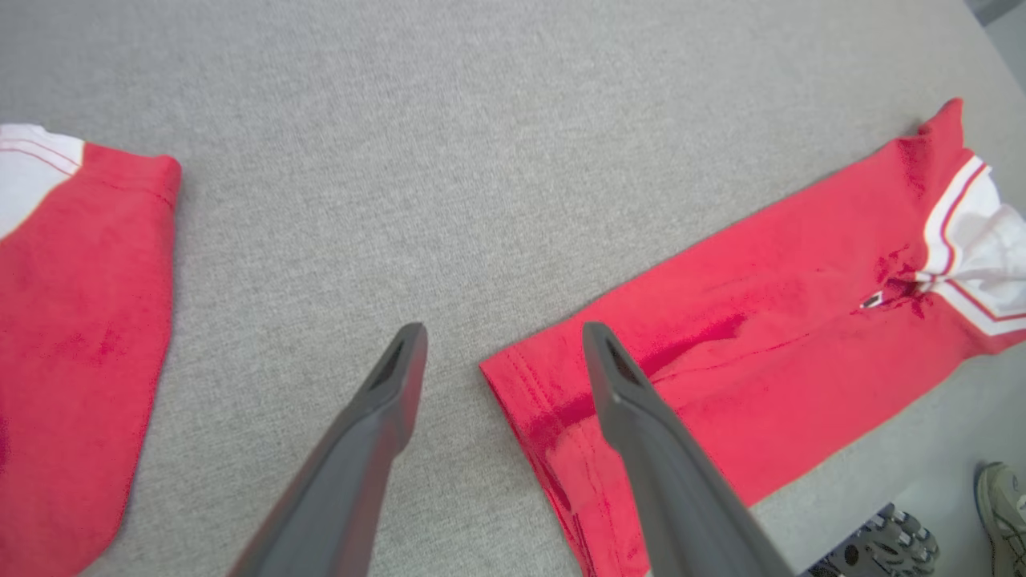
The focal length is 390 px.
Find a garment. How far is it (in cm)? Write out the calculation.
Pixel: (817, 313)
Opposite edges: (715, 235), (835, 450)
Apparent size = √((835 - 715)² + (450 - 235)²) = 246 px
True size ≈ 13.6 cm
Distance from the camera = focal length · true size / apparent size = 390 · 13.6 / 246 = 21.6 cm
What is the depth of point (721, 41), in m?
0.261
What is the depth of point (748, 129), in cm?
24.8
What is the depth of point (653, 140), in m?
0.224
